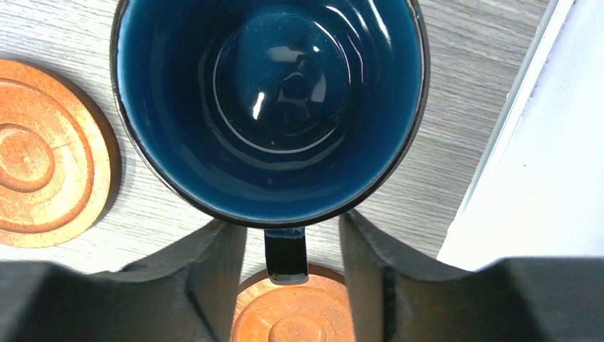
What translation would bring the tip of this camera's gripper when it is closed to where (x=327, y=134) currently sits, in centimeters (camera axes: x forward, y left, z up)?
(-1.5, -1.6, 3.6)

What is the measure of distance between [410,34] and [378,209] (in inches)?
5.00

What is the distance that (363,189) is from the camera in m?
0.10

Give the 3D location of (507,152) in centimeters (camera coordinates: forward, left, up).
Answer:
(19.6, -13.4, 1.4)

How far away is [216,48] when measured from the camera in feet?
0.41

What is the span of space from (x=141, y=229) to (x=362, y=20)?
17.9cm

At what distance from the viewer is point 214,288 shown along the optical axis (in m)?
0.09

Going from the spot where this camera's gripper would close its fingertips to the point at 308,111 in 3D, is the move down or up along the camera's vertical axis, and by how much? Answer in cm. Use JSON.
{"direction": "up", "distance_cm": 4.7}

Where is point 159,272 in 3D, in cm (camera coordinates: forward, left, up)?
(7.0, 3.2, -2.2)

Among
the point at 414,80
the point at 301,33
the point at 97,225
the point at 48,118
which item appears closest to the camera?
the point at 414,80

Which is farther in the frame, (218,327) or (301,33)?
(301,33)

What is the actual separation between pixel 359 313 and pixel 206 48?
4.43 inches

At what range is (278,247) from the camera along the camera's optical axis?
107mm

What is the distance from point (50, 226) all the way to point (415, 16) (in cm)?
22.3

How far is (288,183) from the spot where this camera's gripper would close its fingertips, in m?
0.04

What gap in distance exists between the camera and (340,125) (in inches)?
5.25

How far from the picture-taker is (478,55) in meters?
0.17

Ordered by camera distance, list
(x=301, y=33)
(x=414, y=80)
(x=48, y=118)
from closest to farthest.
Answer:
(x=414, y=80), (x=301, y=33), (x=48, y=118)

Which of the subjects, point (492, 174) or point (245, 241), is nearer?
point (245, 241)

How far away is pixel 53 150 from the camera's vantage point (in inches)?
6.87

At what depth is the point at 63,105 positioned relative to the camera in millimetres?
167

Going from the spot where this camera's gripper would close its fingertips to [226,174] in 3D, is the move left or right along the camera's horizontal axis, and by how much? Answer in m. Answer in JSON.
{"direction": "left", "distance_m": 0.023}

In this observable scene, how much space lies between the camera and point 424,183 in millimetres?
193

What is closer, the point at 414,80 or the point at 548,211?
the point at 414,80

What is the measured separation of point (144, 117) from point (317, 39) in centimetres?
7.8

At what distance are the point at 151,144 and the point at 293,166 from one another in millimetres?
54

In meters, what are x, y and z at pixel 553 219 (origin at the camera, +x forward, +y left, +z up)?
(0.209, -0.176, -0.030)
